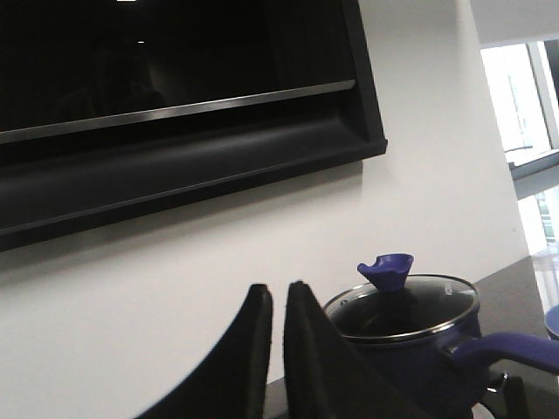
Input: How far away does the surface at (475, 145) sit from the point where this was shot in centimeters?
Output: 89.5
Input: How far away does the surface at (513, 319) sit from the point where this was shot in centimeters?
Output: 67.9
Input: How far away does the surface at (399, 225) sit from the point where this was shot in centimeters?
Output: 79.9
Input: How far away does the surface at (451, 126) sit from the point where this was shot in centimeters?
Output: 86.8
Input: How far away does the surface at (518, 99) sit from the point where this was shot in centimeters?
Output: 154.1
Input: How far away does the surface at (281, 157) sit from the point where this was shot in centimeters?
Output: 64.9
